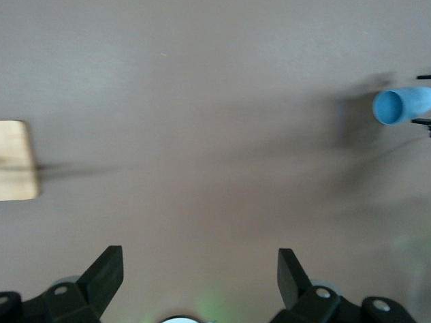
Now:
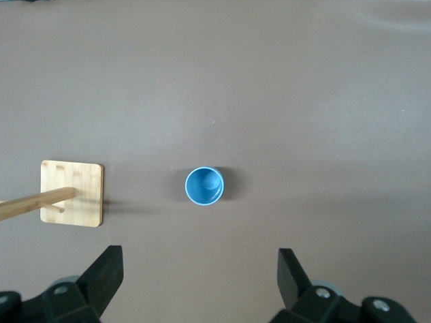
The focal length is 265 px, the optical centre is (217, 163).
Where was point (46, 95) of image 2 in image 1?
out of view
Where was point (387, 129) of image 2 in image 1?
[350, 53]
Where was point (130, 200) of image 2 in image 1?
[71, 161]
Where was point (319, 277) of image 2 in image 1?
[287, 210]
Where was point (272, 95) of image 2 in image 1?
[230, 18]
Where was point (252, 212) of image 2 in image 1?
[218, 156]
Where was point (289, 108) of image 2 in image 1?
[251, 33]
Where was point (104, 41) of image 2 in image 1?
out of view
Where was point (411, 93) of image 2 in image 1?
[373, 12]
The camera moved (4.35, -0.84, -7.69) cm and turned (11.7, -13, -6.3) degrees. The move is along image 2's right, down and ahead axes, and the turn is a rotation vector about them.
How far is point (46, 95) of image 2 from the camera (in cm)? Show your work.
In image 1: out of view, so can't triangulate
Estimated depth: about 66.5 cm
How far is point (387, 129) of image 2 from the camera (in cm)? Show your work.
In image 1: (350, 53)
Lens distortion: small
Corrected for the turn = (350, 53) rotated by (-11.7, 13, 6.3) degrees = (435, 120)
Shift in x = 435 - 387 = 48 px
Pixels from centre = 435 - 217 = 218 px
Depth = (focal length * move right - pixels from centre * move ahead) / shift = (265 * 4.35 - 218 * (-7.69)) / 48 = (1152.75 - (-1676.42)) / 48 = 2829.17 / 48 = 58.9 cm
